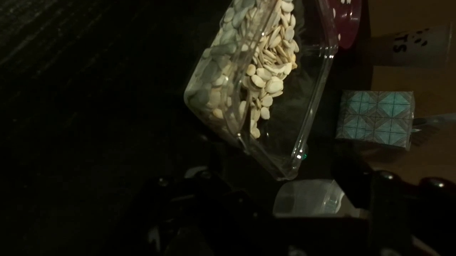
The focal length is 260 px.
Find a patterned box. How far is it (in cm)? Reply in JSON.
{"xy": [376, 114], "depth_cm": 51.8}
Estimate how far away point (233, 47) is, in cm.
21.3
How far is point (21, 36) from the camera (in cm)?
13.2
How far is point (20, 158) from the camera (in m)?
0.14
